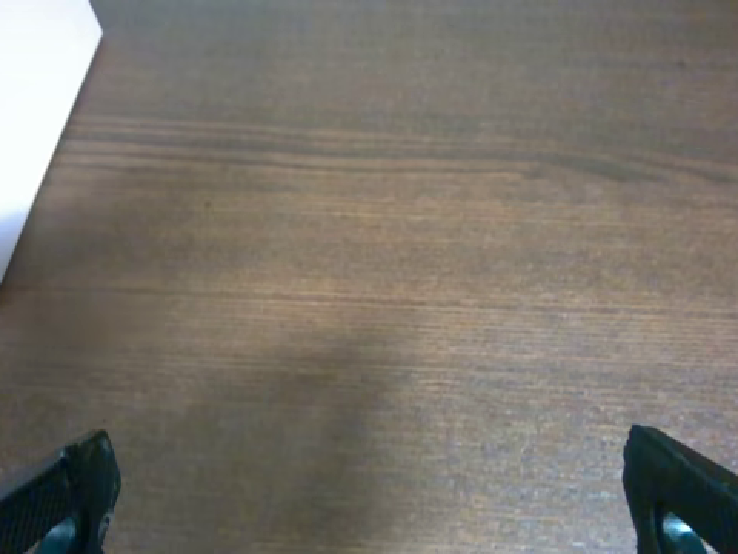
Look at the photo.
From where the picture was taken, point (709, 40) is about 31 centimeters away.
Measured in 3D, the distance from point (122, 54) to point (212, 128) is 9 centimeters.
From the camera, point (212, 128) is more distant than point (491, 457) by 8 centimeters.
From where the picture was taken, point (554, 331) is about 21 centimeters away.
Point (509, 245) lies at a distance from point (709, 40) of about 21 centimeters.
